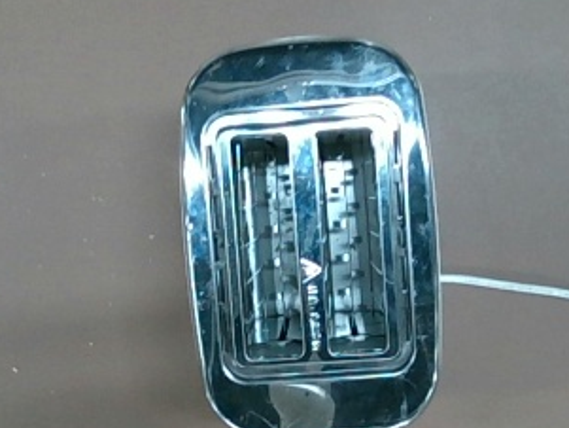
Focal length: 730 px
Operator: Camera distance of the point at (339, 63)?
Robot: roughly 0.440 meters
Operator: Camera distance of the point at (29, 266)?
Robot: roughly 0.642 meters
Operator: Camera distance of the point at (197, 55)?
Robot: roughly 0.629 meters
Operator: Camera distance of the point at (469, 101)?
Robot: roughly 0.616 meters
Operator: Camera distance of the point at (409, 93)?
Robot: roughly 0.440 meters
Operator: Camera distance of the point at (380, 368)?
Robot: roughly 0.449 meters
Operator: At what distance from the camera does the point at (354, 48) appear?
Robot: roughly 0.441 meters
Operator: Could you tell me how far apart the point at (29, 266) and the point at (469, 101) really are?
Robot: roughly 0.406 meters
